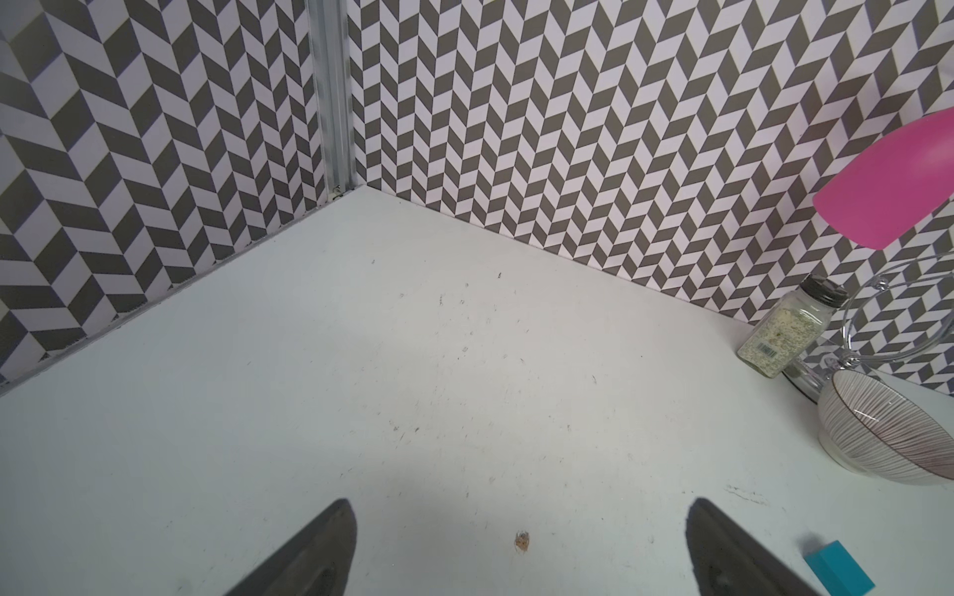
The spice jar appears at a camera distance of 14.7 inches.
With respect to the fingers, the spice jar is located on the right.
